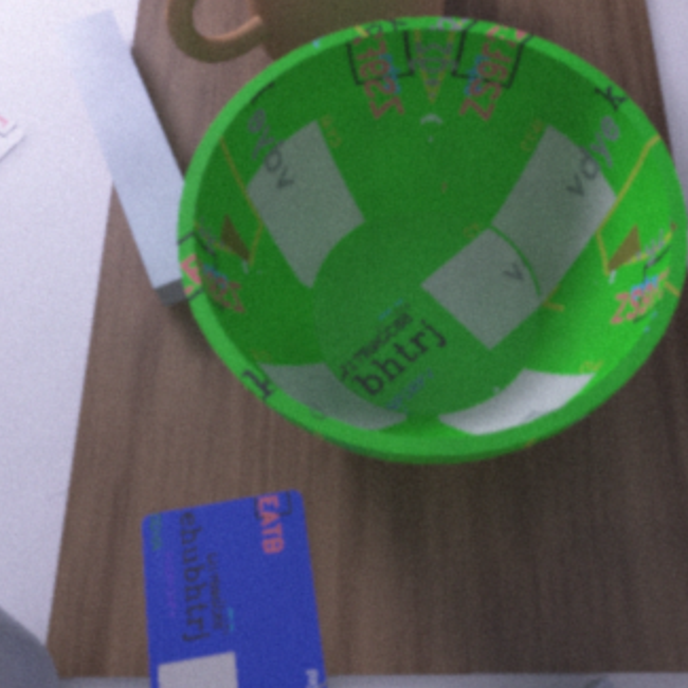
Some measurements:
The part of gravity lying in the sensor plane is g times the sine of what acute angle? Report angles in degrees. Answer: 24°
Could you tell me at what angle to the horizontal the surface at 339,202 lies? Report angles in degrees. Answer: 55°
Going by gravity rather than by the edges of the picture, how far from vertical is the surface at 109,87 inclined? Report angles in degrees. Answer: 90°
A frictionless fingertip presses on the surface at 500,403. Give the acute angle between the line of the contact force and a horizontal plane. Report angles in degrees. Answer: 37°
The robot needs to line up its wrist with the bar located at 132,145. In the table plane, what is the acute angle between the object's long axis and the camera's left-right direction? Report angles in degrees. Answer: 67°
